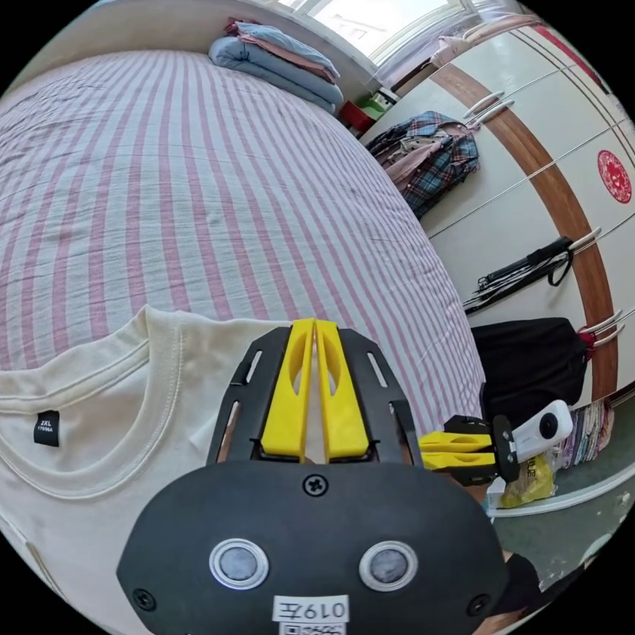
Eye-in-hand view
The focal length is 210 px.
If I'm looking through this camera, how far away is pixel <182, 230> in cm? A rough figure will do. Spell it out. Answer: twenty-four centimetres
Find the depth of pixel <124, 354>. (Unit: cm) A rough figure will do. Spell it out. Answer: fifteen centimetres
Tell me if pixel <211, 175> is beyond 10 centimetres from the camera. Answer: yes
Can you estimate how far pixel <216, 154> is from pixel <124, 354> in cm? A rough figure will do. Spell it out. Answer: forty centimetres
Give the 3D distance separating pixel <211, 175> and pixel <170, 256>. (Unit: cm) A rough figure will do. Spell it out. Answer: nineteen centimetres
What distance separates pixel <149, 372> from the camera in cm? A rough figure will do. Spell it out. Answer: sixteen centimetres
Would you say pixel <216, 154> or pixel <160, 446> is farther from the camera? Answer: pixel <216, 154>
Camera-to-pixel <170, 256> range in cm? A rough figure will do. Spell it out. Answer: twenty-two centimetres
